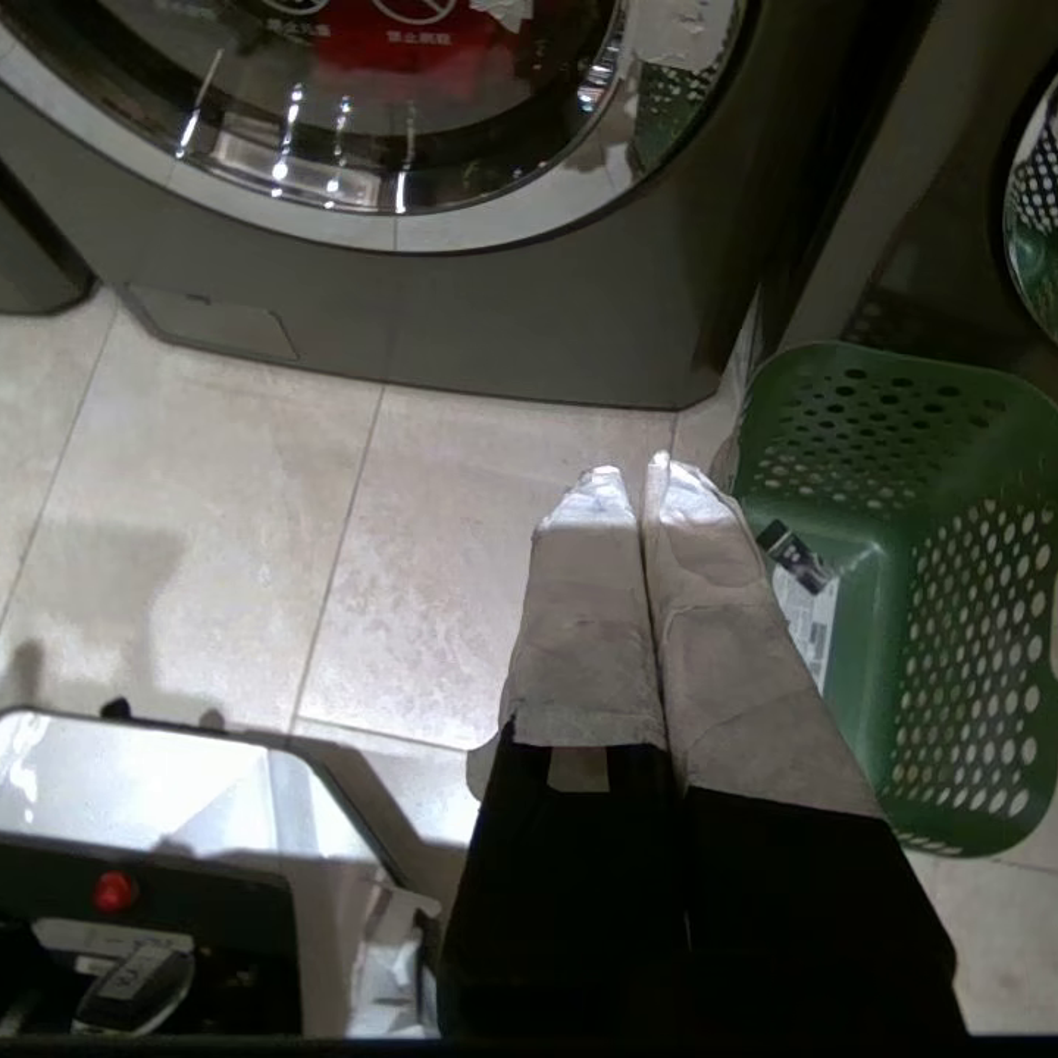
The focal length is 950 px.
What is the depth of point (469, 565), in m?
1.04
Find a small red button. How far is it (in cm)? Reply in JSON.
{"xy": [113, 894], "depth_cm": 69.4}
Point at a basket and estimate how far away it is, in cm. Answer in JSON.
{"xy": [910, 460], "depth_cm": 90.5}
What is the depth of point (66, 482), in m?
1.06
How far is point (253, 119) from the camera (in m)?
0.70
